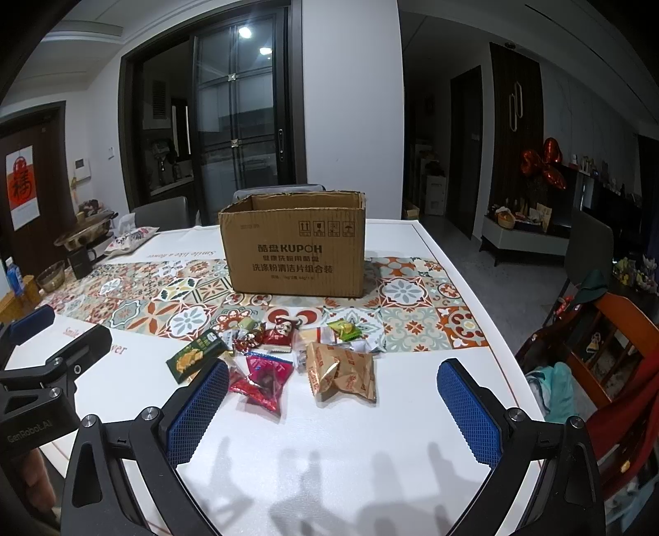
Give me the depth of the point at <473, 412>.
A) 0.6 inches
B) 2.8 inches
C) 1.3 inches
B)
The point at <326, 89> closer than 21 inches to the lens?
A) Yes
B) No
B)
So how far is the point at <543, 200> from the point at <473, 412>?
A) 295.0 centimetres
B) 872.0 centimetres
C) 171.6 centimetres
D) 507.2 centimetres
A)
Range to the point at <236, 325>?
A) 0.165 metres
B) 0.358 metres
B)
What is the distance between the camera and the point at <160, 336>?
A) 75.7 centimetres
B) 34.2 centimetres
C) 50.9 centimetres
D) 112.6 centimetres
B)
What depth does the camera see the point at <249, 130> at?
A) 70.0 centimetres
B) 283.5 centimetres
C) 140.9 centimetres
C)
